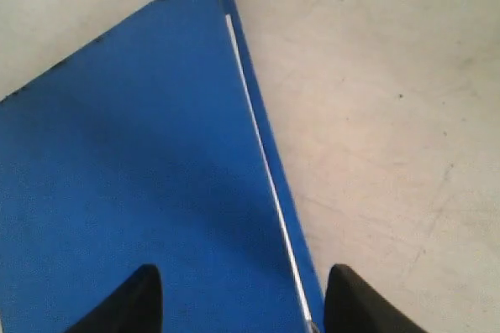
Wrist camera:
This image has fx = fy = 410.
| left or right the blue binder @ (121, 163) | left |
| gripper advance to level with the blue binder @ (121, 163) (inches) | 2.7 |
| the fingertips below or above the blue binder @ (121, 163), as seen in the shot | below |
